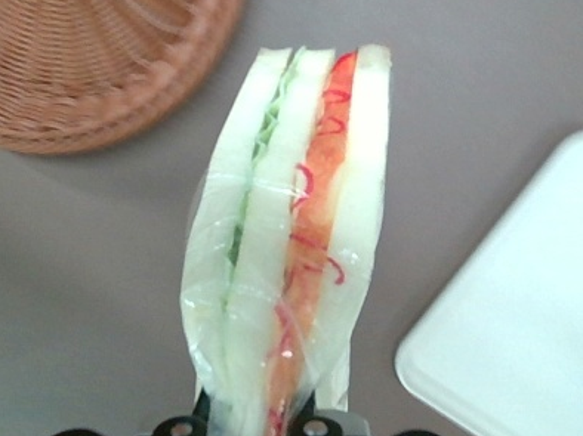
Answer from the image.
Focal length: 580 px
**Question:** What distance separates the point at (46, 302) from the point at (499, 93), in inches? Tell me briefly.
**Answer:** Just about 16.1 inches.

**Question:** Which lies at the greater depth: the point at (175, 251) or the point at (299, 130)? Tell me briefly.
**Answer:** The point at (175, 251) is more distant.

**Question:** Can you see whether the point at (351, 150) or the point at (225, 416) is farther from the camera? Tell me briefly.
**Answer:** Looks like the point at (351, 150).

